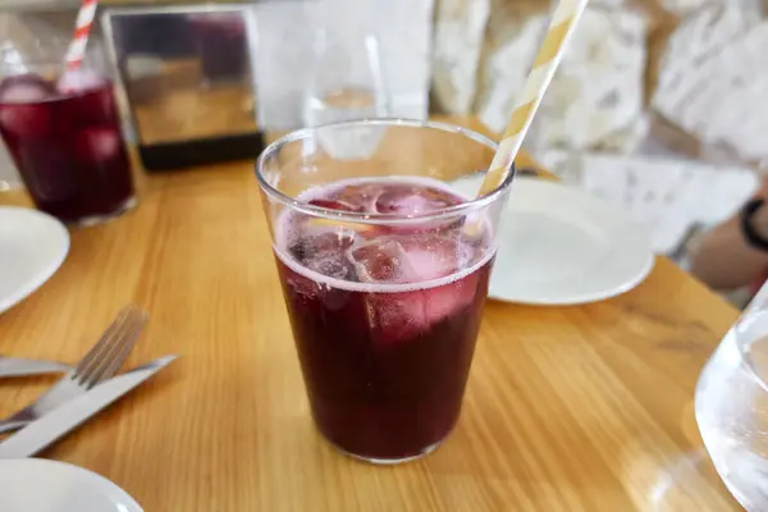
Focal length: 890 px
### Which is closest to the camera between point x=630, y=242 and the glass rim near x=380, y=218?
The glass rim near x=380, y=218.

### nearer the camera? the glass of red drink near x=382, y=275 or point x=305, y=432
The glass of red drink near x=382, y=275.

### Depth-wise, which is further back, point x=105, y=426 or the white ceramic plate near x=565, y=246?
The white ceramic plate near x=565, y=246.

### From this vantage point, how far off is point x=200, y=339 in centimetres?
40.9 cm.

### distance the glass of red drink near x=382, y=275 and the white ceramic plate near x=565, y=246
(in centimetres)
19.8 cm.

